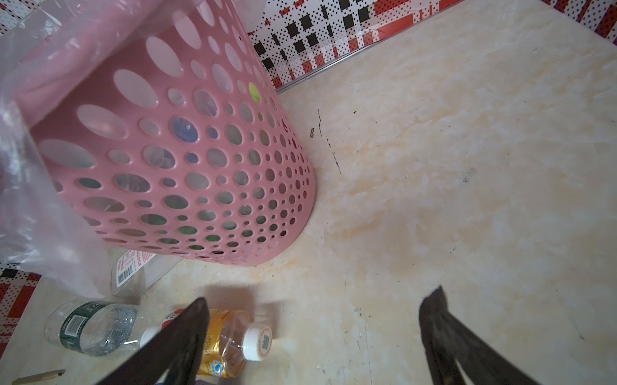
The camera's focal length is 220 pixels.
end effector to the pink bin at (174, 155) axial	61 millimetres
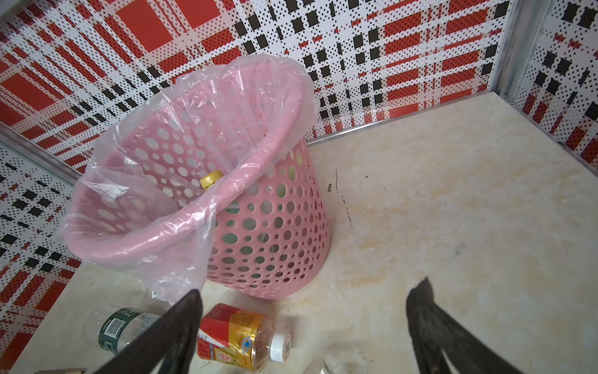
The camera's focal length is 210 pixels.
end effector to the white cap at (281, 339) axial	99 millimetres
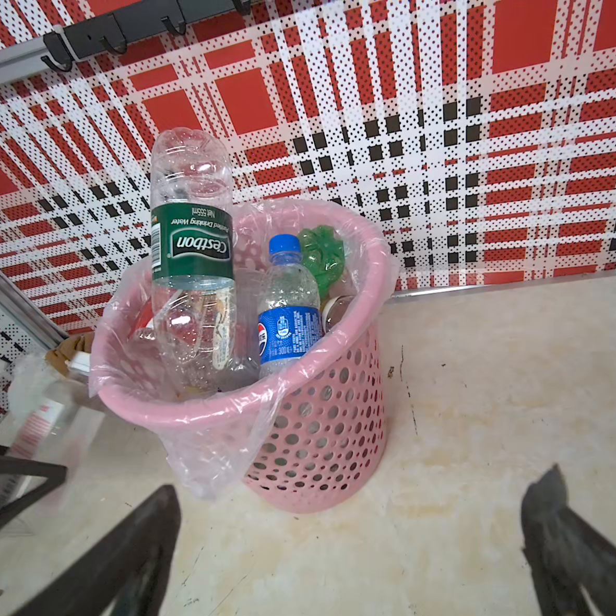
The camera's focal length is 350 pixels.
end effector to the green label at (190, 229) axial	221 millimetres
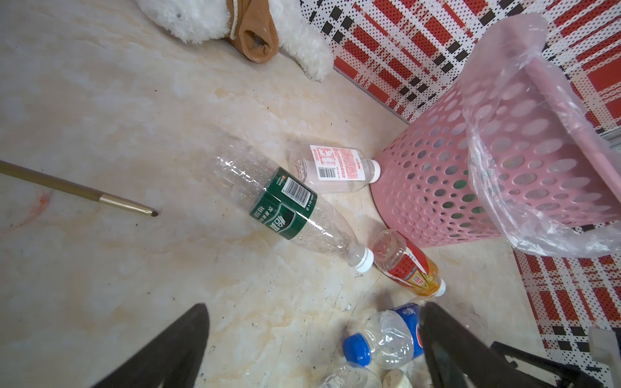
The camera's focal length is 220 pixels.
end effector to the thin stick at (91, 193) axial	110 millimetres
